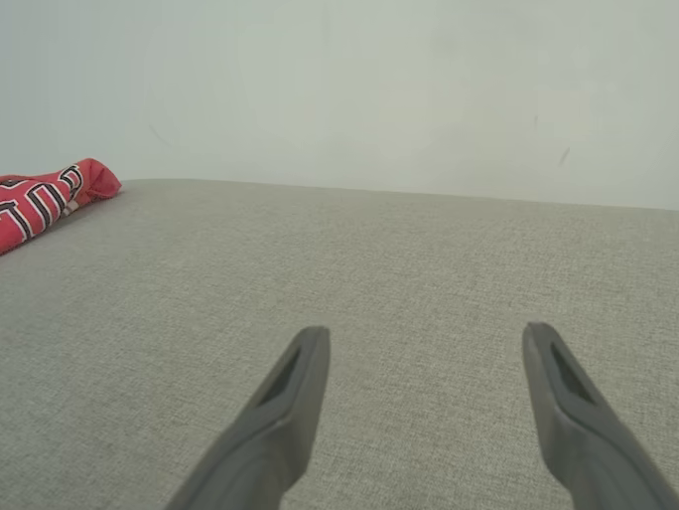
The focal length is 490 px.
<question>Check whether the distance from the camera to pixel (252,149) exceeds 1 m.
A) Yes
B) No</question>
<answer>B) No</answer>
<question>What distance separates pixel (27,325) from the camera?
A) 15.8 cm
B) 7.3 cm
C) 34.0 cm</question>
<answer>C) 34.0 cm</answer>
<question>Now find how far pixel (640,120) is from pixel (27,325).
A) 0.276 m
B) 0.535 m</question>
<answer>B) 0.535 m</answer>
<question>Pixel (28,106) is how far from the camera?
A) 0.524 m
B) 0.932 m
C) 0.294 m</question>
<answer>B) 0.932 m</answer>
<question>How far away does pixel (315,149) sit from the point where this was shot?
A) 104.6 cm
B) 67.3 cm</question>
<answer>B) 67.3 cm</answer>
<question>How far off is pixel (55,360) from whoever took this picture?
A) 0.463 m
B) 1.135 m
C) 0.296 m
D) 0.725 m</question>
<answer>C) 0.296 m</answer>
